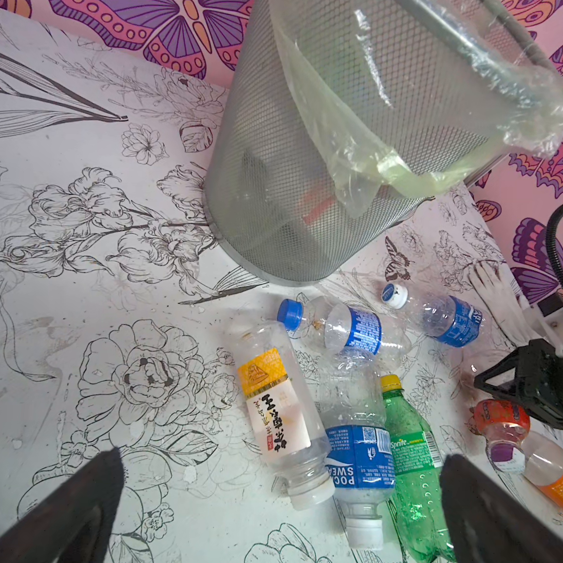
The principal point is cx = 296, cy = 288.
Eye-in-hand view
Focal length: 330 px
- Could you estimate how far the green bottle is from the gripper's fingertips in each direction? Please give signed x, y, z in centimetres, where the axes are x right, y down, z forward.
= 12.6, 14.8, 21.2
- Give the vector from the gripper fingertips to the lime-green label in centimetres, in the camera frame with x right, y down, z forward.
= 13.1, 10.5, 22.5
